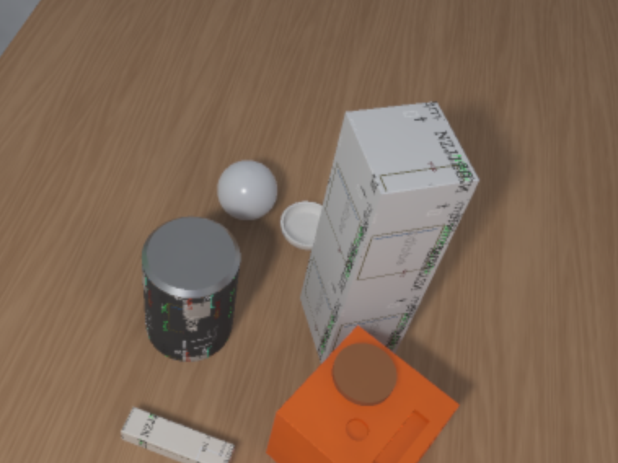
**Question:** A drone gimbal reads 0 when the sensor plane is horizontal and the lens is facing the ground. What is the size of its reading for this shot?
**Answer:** Around 37°.

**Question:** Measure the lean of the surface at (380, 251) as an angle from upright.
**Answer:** Around 0°.

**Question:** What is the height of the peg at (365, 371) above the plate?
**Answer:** Around 6 mm.

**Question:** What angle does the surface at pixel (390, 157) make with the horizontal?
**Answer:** Around 0°.

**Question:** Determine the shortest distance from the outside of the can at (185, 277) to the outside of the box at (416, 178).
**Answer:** Around 64 mm.

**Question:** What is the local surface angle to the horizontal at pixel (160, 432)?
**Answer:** Around 0°.

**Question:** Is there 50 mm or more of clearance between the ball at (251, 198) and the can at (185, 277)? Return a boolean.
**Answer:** True

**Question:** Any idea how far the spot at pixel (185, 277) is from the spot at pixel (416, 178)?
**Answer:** Around 189 mm.

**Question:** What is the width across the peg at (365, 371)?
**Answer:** Around 47 mm.

